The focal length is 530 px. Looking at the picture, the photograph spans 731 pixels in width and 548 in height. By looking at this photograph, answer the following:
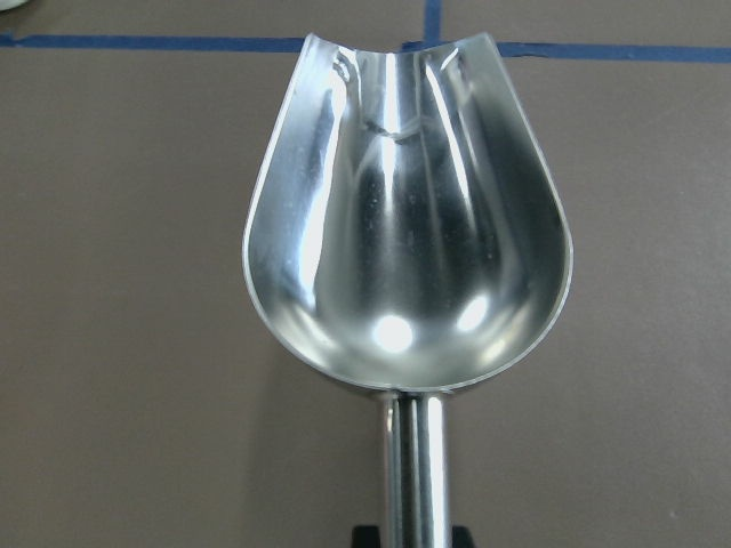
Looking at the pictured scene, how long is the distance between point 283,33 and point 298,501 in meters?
0.268

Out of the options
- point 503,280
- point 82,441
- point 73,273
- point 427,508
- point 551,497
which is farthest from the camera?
point 73,273

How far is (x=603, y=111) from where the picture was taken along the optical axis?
0.294 metres

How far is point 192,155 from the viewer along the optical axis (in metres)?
0.308

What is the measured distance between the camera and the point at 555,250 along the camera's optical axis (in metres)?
0.186

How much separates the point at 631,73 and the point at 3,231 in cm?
37.0

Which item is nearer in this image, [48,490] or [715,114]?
[48,490]

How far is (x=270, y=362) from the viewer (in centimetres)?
27.4

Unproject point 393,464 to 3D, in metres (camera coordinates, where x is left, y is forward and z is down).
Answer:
(-0.008, 0.156, 0.057)

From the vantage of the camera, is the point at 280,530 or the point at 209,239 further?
the point at 209,239

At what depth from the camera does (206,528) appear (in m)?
0.255

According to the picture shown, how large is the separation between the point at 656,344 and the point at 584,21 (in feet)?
0.626

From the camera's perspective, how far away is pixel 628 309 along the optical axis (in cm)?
26.5

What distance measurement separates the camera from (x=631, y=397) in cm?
25.5

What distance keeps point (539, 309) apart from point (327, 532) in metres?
0.153

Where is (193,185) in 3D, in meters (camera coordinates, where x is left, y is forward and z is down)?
(0.099, 0.303, -0.050)

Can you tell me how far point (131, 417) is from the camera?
0.890 ft

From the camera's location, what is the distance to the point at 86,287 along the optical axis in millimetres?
292

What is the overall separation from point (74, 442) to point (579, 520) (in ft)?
0.821

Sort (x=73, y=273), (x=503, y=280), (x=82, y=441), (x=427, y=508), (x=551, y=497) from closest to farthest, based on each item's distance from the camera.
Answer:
(x=427, y=508) → (x=503, y=280) → (x=551, y=497) → (x=82, y=441) → (x=73, y=273)

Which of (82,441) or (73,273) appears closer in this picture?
(82,441)

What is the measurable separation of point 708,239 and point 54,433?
1.154 ft

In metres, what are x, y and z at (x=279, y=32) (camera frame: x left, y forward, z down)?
(0.054, 0.326, -0.148)
